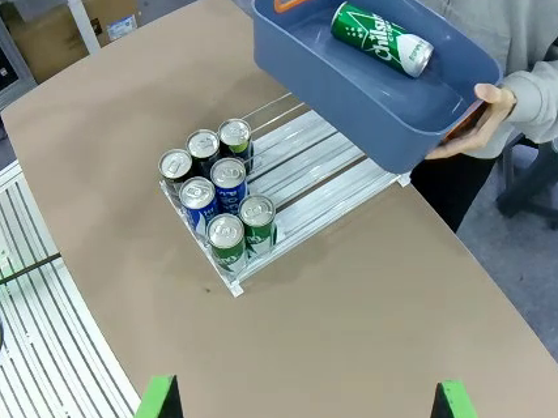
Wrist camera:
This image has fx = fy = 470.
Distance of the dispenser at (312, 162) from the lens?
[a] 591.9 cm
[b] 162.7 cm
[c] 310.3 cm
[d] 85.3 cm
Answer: d
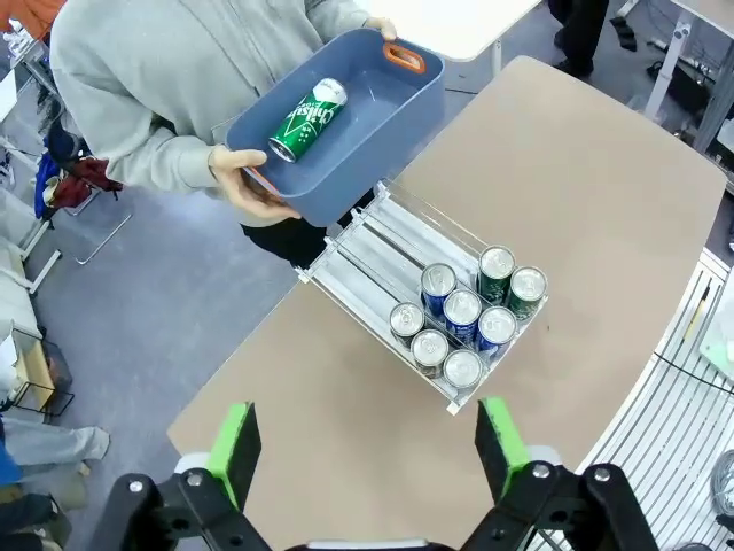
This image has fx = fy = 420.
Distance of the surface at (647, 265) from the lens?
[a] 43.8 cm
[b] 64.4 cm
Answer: b
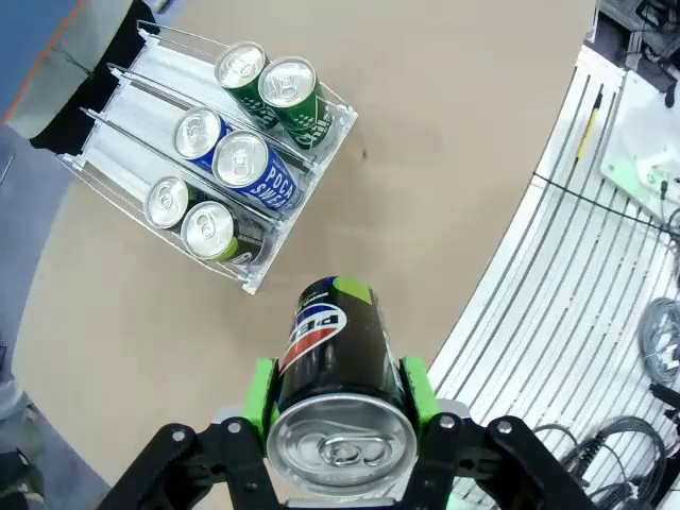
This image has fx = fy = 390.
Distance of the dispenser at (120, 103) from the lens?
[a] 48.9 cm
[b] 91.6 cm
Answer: a
